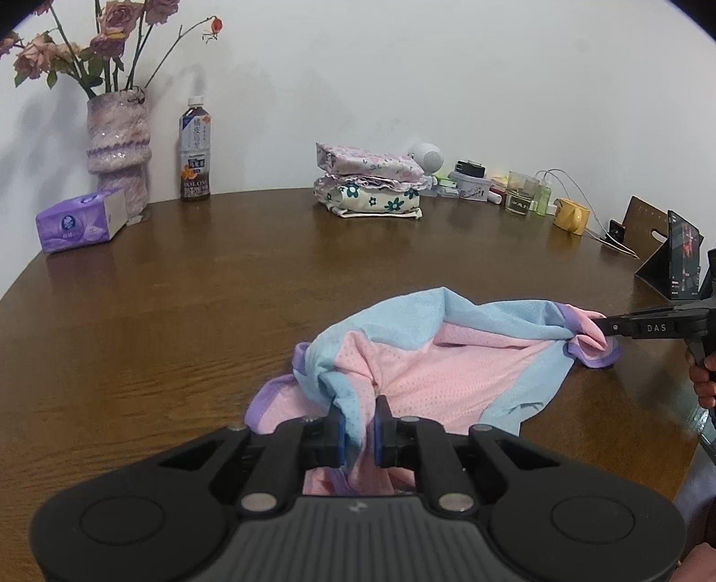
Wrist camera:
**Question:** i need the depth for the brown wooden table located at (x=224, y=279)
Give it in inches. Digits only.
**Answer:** 12.8

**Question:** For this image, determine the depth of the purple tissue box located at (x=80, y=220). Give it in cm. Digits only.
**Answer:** 35.3

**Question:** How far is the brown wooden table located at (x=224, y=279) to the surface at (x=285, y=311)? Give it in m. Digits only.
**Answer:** 0.089

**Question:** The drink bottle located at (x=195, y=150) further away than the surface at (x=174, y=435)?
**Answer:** yes

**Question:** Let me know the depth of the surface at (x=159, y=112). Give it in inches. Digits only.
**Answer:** 20.5

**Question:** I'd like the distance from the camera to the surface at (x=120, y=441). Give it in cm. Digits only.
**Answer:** 14.7

